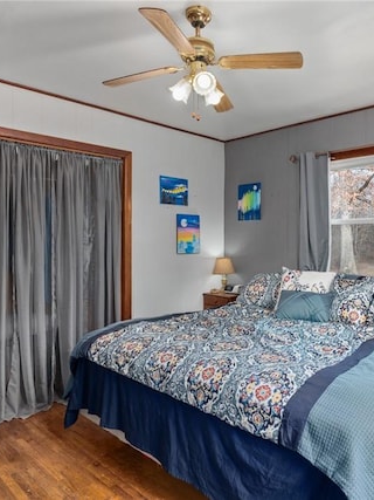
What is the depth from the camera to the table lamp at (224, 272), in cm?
450.8
